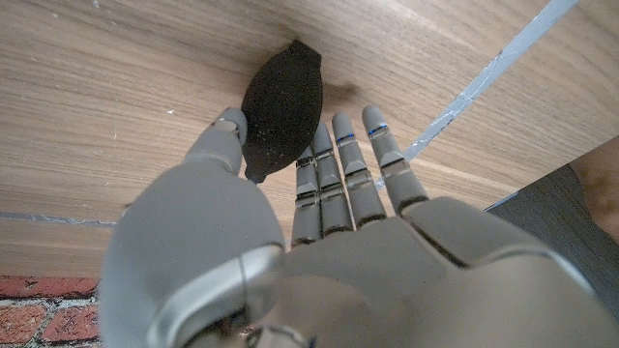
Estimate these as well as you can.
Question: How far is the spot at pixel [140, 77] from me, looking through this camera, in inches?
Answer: Roughly 6.4in

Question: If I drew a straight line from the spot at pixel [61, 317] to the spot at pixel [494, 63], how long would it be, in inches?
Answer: Roughly 30.1in

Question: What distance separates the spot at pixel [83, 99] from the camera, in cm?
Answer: Roughly 17.4cm

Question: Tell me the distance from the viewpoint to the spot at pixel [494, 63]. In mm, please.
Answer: Roughly 172mm

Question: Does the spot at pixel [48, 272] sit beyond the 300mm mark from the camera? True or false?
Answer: True

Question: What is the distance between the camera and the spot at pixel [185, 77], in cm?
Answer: Roughly 16.5cm

